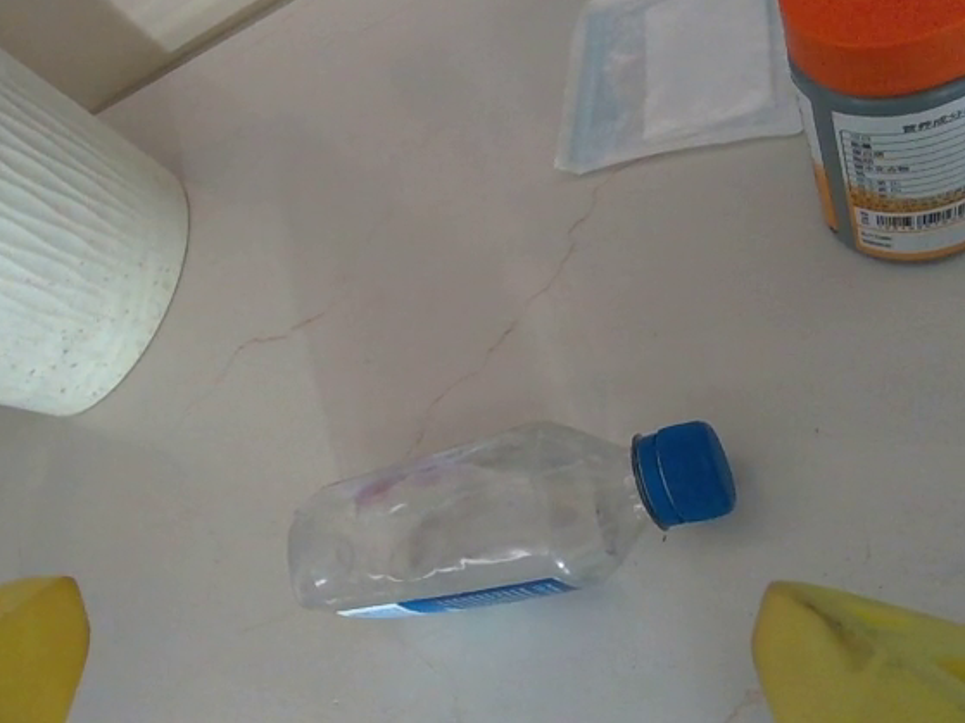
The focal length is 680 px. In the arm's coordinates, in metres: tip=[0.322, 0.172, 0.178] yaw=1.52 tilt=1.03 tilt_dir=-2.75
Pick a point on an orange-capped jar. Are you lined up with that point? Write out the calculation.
Orange-capped jar: at (876, 25)
Where the gripper would land if lowered vertically: (715, 649)
Offset right in the picture ≈ 0.079 m
Offset up in the picture ≈ 0.118 m
Picture right, in the arm's axes = (cos(yaw), sin(yaw)) = (cos(1.52), sin(1.52)) = (0.051, 0.999)
Picture up, in the arm's axes = (-sin(yaw), cos(yaw)) = (-0.999, 0.051)
Move = offset right · picture right + offset up · picture up = 0.079 · (0.051, 0.999) + 0.118 · (-0.999, 0.051) = (-0.114, 0.085) m
Target = tip + move = (0.322, 0.172) + (-0.114, 0.085) = (0.208, 0.257) m
Length of the move = √((-0.114)² + 0.085²) = 0.142 m
Lined up (within 0.02 m)? 0.142 ≥ 0.02, so no
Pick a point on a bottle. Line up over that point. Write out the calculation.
Bottle: at (530, 509)
Where the gripper would land if lowered vertically: (715, 649)
Offset right in the picture ≈ -0.038 m
Offset up in the picture ≈ 0.041 m
Picture right, in the arm's axes = (cos(yaw), sin(yaw)) = (cos(1.52), sin(1.52)) = (0.051, 0.999)
Picture up, in the arm's axes = (-sin(yaw), cos(yaw)) = (-0.999, 0.051)
Move = offset right · picture right + offset up · picture up = -0.038 · (0.051, 0.999) + 0.041 · (-0.999, 0.051) = (-0.043, -0.036) m
Target = tip + move = (0.322, 0.172) + (-0.043, -0.036) = (0.279, 0.136) m
Length of the move = √((-0.043)² + (-0.036)²) = 0.056 m
Lined up before the move (within 0.02 m)? 0.056 ≥ 0.02, so no
